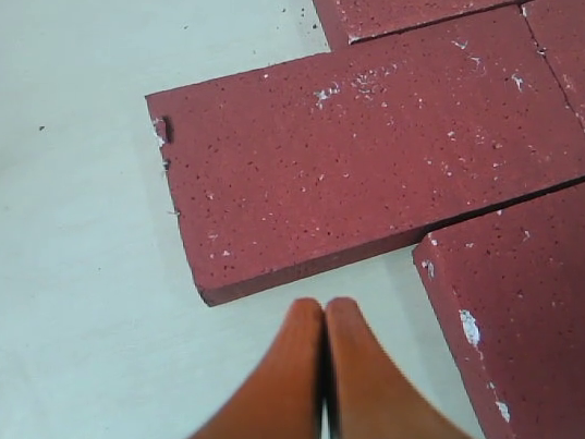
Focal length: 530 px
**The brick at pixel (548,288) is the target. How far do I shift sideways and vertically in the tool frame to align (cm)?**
right: 11.8 centimeters, down: 7.0 centimeters

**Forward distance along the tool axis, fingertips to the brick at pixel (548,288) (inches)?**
5.7 inches

